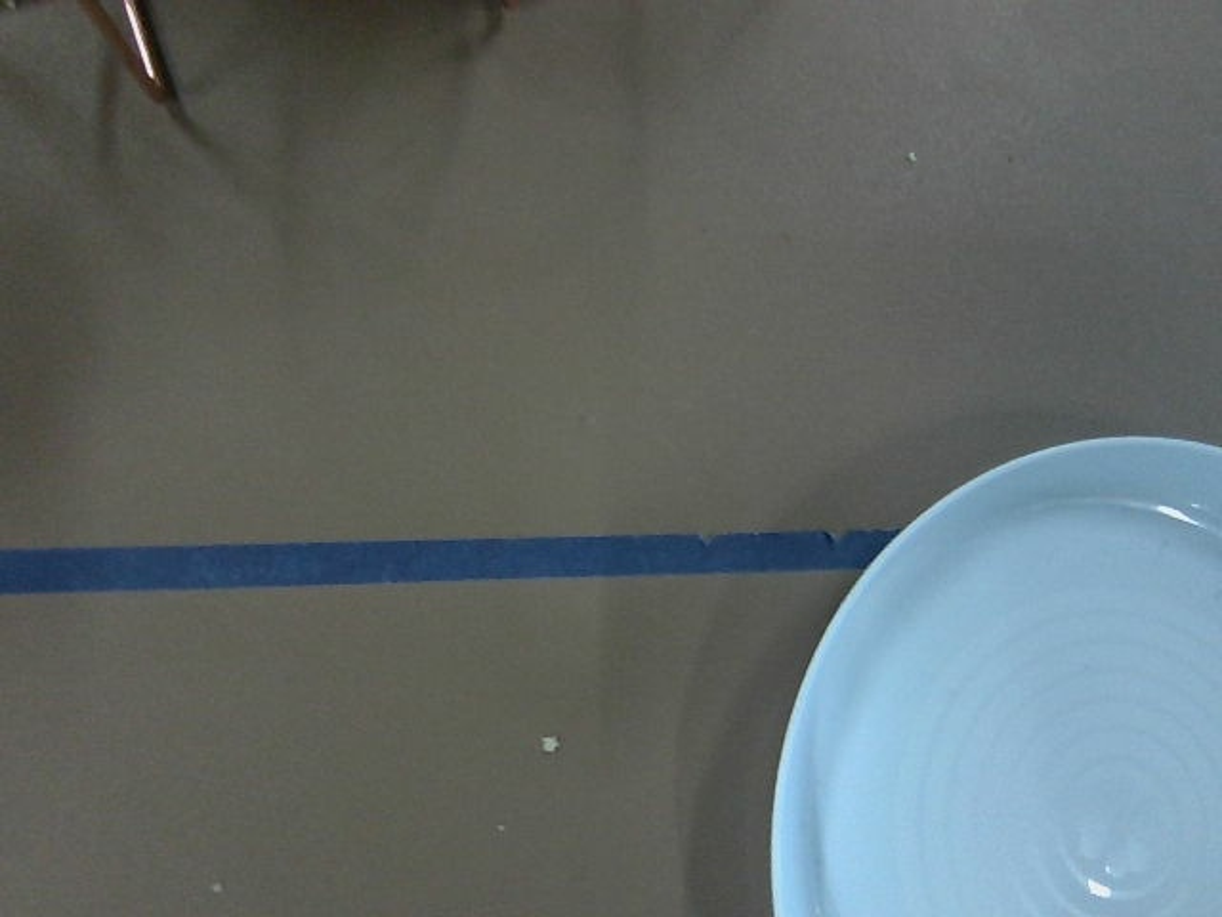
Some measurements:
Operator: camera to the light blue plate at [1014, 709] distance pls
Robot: 209 mm
